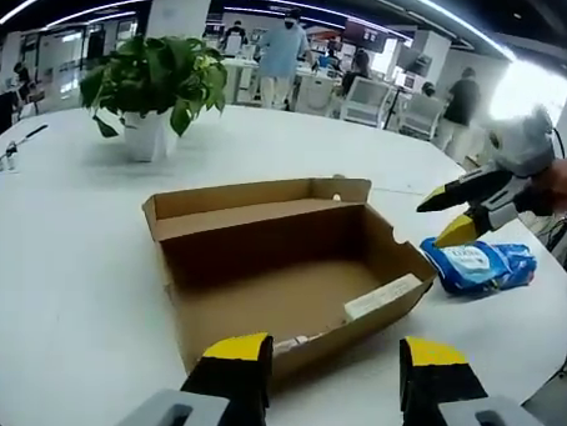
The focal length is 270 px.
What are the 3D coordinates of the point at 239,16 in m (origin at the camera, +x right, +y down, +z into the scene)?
(-1.267, -4.412, 4.748)

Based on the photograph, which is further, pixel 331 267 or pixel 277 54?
pixel 277 54

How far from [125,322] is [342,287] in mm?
294

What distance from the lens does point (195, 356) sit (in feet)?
0.788

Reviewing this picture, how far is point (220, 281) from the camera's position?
328mm

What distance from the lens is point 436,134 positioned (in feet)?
9.813

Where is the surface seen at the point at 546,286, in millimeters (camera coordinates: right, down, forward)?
(625, 185, 378)

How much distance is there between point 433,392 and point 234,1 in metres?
6.723

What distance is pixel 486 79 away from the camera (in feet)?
11.530

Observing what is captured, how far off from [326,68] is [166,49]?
15.861ft

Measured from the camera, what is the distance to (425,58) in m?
2.810

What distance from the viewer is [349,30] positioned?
99.91 inches

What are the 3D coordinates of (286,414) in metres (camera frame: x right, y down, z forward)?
(-0.008, 0.197, 0.206)

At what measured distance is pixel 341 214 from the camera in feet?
1.186

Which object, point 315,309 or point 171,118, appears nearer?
point 315,309

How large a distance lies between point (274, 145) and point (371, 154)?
33.0 centimetres

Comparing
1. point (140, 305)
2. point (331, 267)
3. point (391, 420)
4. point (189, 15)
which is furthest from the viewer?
point (189, 15)

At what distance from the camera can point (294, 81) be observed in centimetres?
276.1

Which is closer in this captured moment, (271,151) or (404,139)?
(271,151)

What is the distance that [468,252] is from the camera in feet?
1.282

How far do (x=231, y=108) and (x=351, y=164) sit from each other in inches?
22.56

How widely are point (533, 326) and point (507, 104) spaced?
16.608ft

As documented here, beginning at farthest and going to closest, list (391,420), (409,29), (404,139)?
(409,29)
(404,139)
(391,420)
